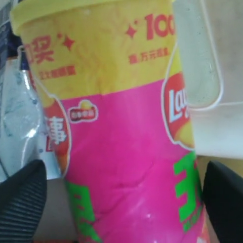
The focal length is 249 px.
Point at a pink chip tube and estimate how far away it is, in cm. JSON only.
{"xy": [120, 151], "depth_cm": 9.3}
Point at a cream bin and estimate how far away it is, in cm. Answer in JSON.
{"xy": [237, 102], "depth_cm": 12.0}
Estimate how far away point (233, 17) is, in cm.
11.2
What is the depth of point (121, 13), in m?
0.084
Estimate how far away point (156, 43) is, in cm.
9.2
